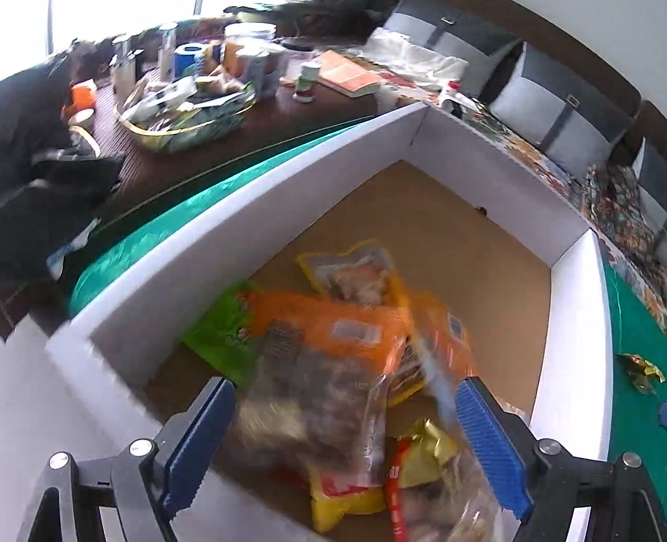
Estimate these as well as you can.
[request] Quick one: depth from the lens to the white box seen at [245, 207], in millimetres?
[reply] about 197 millimeters
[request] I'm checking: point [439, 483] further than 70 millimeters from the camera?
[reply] yep
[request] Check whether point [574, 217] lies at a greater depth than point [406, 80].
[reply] nope
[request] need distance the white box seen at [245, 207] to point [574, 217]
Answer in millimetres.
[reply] about 438 millimeters
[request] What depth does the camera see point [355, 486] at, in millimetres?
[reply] about 164 millimeters
